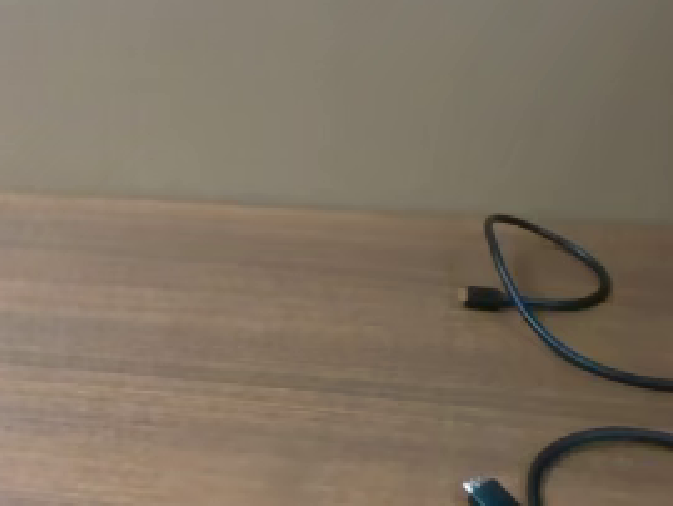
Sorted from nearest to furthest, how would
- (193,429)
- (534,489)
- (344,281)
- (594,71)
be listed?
(534,489)
(193,429)
(344,281)
(594,71)

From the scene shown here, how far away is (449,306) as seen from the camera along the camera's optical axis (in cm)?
50.8

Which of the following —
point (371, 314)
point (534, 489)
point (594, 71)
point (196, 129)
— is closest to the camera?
point (534, 489)

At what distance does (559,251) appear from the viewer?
57.9 centimetres

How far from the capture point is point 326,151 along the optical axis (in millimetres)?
619

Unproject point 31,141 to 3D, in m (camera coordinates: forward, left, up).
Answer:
(0.632, 0.242, 0.089)

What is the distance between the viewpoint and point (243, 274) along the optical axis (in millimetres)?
540

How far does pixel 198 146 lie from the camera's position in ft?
2.050

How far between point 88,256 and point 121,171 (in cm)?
10.6

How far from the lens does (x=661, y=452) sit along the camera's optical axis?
0.394 meters

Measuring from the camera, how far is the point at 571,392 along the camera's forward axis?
435 mm

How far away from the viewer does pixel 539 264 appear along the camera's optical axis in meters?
0.562

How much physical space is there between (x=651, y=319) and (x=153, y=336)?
11.82 inches

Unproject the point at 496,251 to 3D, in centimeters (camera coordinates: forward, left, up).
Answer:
(53.8, -10.5, 0.1)

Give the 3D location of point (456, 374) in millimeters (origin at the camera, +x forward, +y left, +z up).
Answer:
(445, -65, -66)

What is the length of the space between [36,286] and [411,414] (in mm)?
259

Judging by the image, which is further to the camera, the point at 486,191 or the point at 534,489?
the point at 486,191

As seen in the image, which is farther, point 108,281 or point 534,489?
point 108,281

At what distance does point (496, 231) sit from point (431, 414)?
0.742ft

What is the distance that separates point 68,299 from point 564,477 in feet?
1.014

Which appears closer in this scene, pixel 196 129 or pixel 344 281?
pixel 344 281

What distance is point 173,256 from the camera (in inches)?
22.04

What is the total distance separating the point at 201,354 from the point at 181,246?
13.6cm
